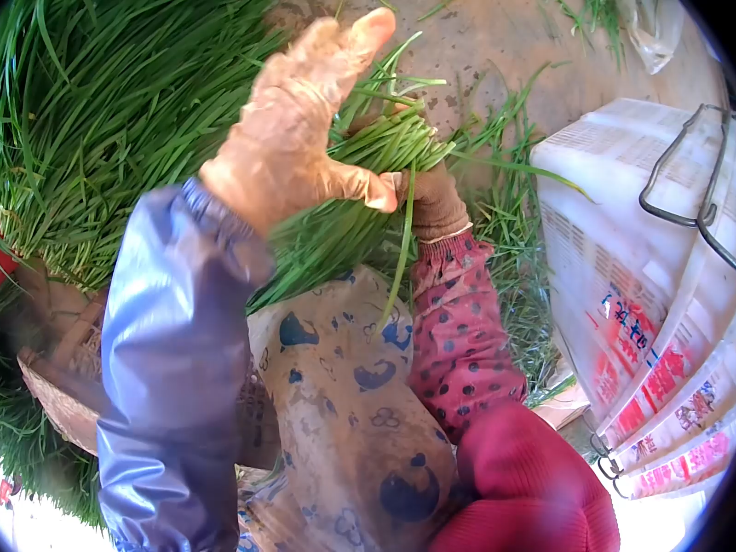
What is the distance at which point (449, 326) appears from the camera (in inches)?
11.44

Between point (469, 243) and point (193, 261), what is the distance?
0.259 m

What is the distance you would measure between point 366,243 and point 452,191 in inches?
4.25

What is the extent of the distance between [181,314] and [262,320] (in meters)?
0.196

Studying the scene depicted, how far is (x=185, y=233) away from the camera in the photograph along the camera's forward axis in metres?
0.110

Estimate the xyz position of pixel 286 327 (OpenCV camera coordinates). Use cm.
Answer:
(-8.0, 5.1, 26.7)

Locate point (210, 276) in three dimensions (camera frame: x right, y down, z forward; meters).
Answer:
(-0.075, 0.001, 0.119)

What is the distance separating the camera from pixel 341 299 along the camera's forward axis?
0.352 m

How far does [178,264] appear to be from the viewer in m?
0.110

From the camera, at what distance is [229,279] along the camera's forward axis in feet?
0.433

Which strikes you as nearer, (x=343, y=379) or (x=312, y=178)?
(x=312, y=178)

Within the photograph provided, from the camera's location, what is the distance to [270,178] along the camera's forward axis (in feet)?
0.458

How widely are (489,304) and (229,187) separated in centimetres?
27.1

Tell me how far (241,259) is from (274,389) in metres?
0.139

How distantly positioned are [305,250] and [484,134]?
0.326m

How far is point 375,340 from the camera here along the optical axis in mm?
365

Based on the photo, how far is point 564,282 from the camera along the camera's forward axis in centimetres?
47.2

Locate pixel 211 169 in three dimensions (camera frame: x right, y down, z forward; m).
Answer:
(-0.088, -0.061, 0.134)

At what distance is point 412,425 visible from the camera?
216mm
